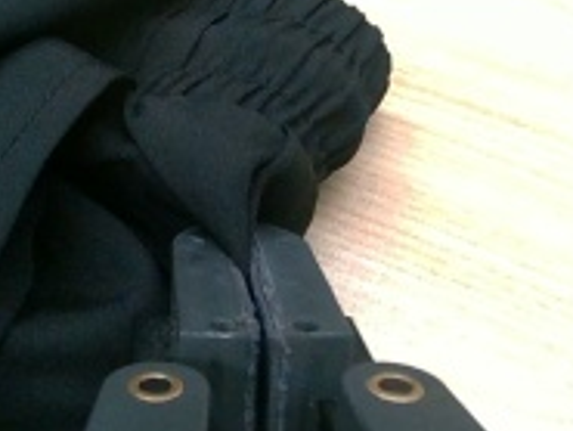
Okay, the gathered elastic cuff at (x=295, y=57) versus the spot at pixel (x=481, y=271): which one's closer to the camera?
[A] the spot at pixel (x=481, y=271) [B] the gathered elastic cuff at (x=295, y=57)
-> [B]
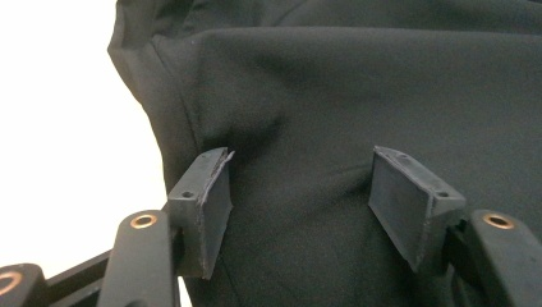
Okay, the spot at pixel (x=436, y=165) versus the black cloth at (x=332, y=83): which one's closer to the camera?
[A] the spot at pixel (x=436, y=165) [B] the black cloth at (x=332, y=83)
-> [A]
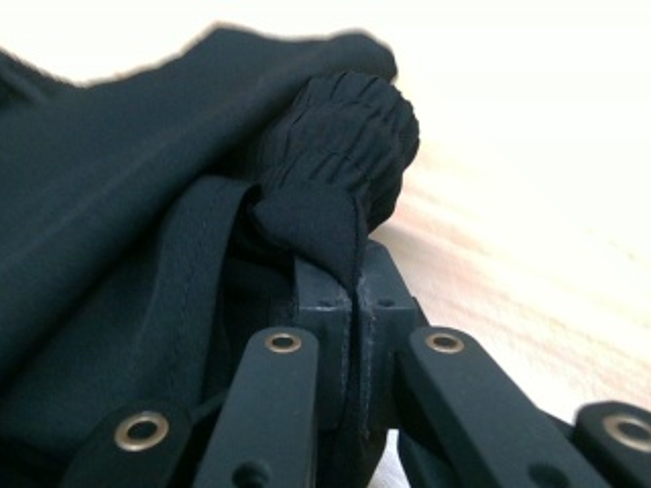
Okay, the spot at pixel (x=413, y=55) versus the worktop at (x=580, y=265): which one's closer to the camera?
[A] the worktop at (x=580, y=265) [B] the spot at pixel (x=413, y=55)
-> [A]
